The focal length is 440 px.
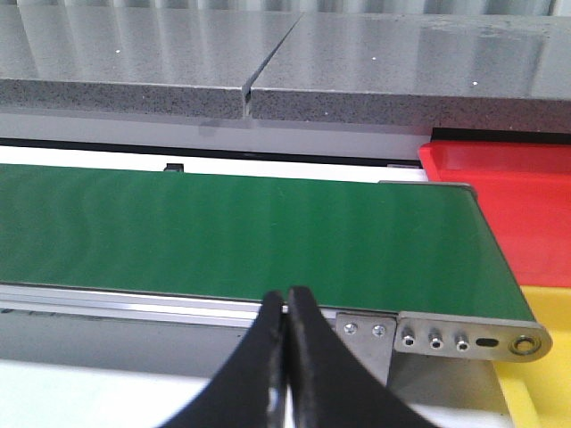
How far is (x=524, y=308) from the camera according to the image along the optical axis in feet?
0.811

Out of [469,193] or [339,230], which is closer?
[339,230]

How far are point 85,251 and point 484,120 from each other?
0.427m

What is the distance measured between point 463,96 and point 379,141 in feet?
0.342

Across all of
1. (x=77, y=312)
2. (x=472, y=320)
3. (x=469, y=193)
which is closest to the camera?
(x=472, y=320)

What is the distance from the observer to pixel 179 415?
6.5cm

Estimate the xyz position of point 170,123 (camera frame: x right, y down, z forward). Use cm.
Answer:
(-14.2, -10.2, 56.1)

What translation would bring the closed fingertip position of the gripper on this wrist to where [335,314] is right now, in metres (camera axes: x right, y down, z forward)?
(0.027, 0.031, 0.132)

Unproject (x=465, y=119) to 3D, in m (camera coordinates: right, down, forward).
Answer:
(0.205, -0.094, 0.497)

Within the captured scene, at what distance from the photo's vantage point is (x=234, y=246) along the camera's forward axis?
0.297 metres

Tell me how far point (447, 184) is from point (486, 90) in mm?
198

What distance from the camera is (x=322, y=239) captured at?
30.3 centimetres

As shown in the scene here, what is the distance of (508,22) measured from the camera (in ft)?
2.949

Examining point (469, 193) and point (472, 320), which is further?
point (469, 193)

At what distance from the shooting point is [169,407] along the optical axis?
274 millimetres

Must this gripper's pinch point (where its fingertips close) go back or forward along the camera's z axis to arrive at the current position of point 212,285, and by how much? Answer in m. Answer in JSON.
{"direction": "forward", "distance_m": 0.148}

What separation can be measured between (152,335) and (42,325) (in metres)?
0.082

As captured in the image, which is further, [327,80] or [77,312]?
[327,80]

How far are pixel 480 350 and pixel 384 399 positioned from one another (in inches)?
8.13

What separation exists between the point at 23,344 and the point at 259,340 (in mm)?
290

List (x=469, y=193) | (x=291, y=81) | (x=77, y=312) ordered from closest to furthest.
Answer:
(x=77, y=312) → (x=469, y=193) → (x=291, y=81)

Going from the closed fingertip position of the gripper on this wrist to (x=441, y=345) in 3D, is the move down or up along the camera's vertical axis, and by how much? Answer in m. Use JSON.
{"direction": "down", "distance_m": 0.046}

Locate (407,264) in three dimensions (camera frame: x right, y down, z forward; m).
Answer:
(0.079, 0.039, 0.280)

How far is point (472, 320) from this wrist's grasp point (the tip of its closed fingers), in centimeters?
16.0

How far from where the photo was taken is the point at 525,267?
15.16 inches

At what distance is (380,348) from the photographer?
10.05 inches

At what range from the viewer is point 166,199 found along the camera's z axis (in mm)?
349
